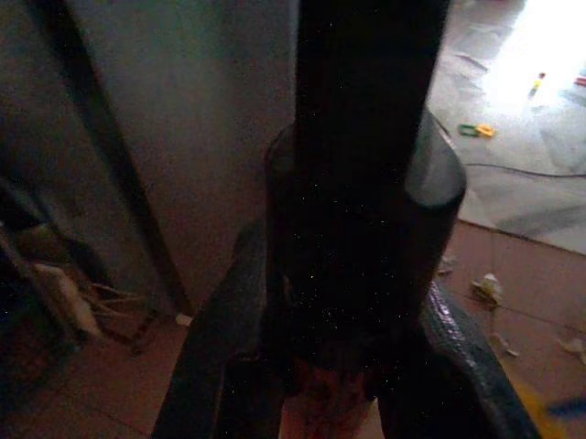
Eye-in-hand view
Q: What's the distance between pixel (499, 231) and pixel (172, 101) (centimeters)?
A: Around 99.2 centimeters.
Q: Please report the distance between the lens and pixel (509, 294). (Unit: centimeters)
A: It's 93.9 centimeters away.
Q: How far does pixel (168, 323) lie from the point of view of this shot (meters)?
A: Approximately 0.878 meters.
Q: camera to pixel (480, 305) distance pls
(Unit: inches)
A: I'd estimate 36.0 inches.
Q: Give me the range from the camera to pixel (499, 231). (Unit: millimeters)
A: Close to 1102 millimeters.
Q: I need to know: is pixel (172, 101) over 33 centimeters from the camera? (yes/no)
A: yes
